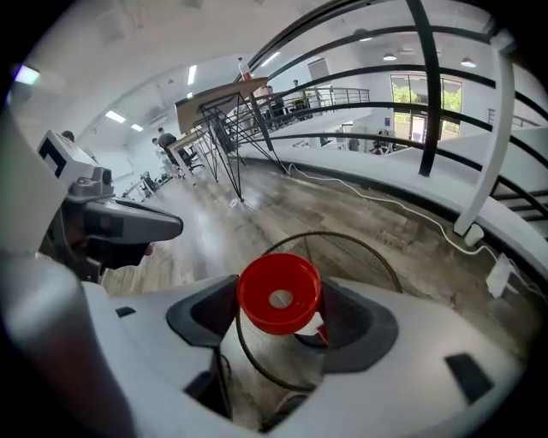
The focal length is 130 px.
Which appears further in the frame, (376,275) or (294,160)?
(294,160)

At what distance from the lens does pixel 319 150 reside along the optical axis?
1.04 m

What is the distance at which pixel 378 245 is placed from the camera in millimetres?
415

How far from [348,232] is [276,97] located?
1109 millimetres

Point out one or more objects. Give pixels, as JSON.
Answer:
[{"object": "cup", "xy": [279, 295]}]

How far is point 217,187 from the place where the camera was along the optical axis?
1389 mm

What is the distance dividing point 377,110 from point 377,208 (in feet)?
27.40

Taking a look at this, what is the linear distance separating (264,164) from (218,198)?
64.8 cm

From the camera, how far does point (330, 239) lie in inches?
20.04

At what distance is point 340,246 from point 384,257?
0.564ft

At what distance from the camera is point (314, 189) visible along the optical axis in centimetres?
79.5

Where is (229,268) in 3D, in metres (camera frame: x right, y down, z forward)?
(-0.224, 0.246, 0.547)

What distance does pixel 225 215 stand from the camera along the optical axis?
89.2 centimetres

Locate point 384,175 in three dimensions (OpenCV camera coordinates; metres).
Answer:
(0.573, -0.210, 0.568)

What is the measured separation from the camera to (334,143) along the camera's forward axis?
195.96 inches

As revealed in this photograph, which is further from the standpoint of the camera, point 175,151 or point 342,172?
point 175,151

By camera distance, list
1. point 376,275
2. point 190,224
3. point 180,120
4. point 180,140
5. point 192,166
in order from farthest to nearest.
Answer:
1. point 192,166
2. point 180,140
3. point 190,224
4. point 180,120
5. point 376,275

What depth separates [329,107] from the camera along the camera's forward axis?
0.62 meters
